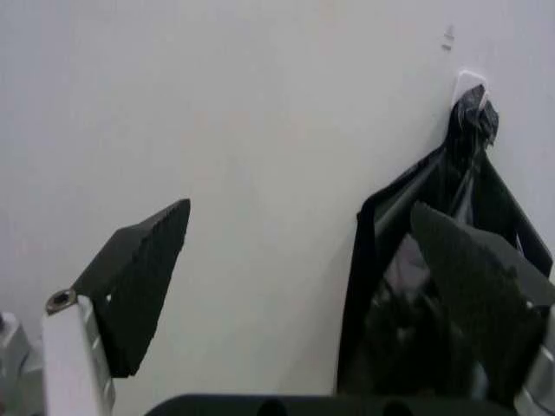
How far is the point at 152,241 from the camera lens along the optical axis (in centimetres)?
9.3

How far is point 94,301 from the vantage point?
71 millimetres

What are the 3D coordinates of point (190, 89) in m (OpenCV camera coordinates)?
(-0.132, -0.140, 0.431)

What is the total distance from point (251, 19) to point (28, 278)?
47.0 centimetres

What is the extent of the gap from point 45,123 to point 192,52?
0.237 meters

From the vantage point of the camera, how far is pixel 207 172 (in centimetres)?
44.8

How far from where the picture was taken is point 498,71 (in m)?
0.461

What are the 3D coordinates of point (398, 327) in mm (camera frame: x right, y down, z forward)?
(200, 143, 459)

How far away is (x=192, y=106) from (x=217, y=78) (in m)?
0.049

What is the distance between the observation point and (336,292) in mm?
487

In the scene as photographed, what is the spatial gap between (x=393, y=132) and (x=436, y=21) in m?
0.146

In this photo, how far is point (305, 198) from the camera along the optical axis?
0.464 metres

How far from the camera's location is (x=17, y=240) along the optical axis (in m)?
0.439

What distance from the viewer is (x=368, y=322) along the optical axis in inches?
17.45

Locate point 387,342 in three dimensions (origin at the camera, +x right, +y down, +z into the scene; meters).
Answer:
(0.182, 0.162, 0.459)

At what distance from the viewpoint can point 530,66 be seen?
46.3cm

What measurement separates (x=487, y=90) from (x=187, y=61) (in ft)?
1.603

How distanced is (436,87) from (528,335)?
1.535 feet
